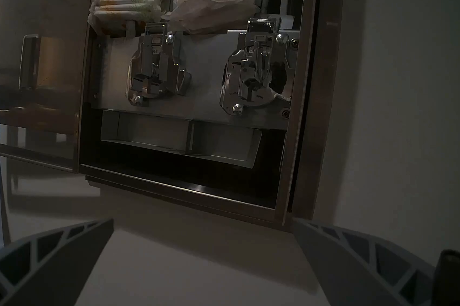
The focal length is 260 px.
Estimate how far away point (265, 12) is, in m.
0.272
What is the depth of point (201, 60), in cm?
29.3
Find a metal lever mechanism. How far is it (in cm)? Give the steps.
Pixel: (155, 71)
Opposite edges: (144, 31), (161, 95)
Size in the image = √((161 - 144)² + (95 - 31)²) = 66 px
Actual size ≈ 8.1 cm
Distance = focal length · actual size / size in the image = 260 · 8.1 / 66 = 31.9 cm
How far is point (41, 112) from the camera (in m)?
0.392
